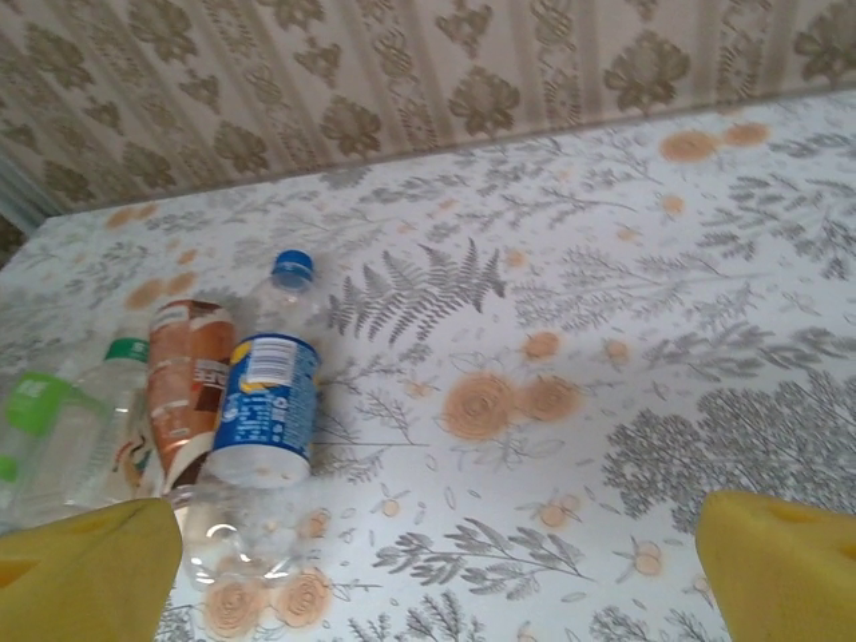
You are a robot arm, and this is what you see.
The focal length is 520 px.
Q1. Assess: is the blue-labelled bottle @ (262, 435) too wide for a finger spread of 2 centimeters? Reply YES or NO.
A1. YES

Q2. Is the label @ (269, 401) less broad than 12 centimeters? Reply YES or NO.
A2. YES

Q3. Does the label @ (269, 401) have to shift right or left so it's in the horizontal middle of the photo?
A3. Right

